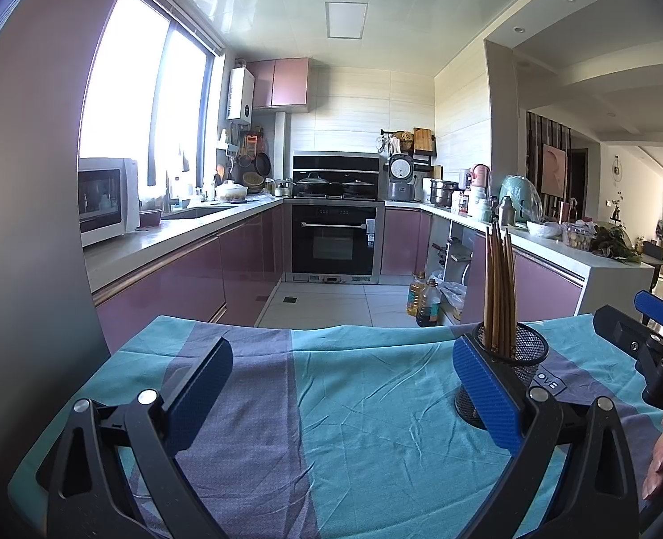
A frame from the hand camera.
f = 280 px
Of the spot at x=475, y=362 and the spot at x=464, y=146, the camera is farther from the spot at x=464, y=146.
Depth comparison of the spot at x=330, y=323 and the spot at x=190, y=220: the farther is the spot at x=330, y=323.
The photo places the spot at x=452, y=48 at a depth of 1.66 m.
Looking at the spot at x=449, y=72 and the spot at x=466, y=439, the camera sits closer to the spot at x=466, y=439.
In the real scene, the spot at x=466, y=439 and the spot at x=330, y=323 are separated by 1.71 m, point to point.
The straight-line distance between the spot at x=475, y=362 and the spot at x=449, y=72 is 2.96 m.
